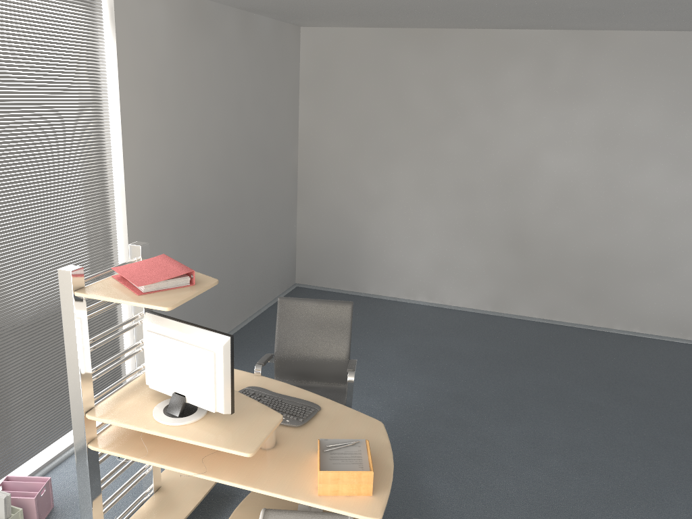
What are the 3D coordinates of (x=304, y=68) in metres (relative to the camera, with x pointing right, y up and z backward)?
(-0.46, 2.13, -6.68)

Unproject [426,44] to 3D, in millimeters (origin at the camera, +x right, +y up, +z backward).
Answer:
(831, 2234, -6219)

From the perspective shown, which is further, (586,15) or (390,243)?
(390,243)

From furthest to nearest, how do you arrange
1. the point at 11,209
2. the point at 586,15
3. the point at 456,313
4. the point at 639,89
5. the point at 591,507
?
the point at 456,313, the point at 639,89, the point at 586,15, the point at 591,507, the point at 11,209

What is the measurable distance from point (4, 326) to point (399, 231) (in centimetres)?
432

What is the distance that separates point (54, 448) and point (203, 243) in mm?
2005

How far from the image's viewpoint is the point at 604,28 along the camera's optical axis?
5.51 m

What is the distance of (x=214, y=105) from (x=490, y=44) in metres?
2.87

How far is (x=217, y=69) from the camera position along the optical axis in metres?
5.05

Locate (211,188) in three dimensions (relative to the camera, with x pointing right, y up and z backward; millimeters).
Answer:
(-1168, 612, -5190)

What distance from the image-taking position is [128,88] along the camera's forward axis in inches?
158

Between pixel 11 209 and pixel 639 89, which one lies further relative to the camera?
pixel 639 89

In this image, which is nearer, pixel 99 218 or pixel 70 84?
pixel 70 84

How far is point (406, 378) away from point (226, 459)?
8.68ft

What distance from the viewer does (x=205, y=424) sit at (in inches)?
105

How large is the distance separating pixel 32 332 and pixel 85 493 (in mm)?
1183

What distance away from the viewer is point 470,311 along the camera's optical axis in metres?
6.75

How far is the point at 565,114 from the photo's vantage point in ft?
19.6

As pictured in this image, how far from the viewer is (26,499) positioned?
10.4 feet

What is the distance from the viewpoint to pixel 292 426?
9.70 feet

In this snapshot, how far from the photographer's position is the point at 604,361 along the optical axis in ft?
18.4

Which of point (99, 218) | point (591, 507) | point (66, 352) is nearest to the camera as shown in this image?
point (66, 352)

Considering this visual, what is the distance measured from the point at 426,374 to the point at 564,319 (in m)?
2.13
